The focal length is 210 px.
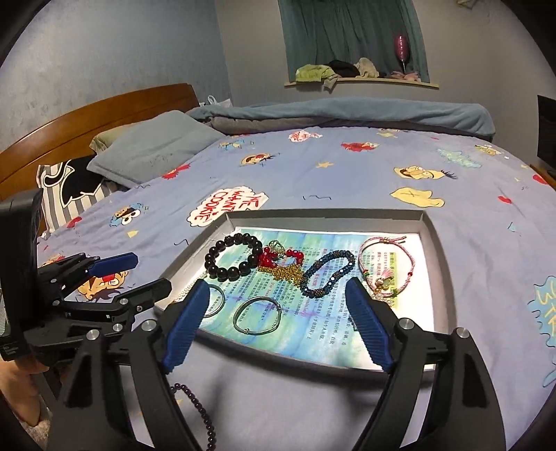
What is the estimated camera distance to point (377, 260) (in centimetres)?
21.8

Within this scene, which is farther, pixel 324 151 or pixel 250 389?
pixel 324 151

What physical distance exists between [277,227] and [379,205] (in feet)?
0.554

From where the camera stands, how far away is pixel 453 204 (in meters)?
0.269

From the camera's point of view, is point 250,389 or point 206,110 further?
point 206,110

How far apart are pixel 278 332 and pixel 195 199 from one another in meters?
0.393

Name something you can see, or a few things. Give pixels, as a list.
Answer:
- pink cord bracelet (385,267)

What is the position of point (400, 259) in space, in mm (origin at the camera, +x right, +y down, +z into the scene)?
(140, 36, 208)

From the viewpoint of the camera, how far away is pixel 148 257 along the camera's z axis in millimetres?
320

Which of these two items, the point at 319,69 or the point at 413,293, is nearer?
the point at 413,293

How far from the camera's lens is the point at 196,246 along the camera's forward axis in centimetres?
28.8

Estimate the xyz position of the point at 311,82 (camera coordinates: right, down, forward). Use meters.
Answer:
(0.371, -1.488, 1.809)

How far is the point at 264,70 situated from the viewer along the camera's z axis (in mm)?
1864

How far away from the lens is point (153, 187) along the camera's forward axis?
23.65 inches

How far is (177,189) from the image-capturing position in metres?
0.559

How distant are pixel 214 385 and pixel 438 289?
21.4cm

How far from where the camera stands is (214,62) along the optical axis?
173.9 cm

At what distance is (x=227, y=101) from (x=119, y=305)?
2181 millimetres
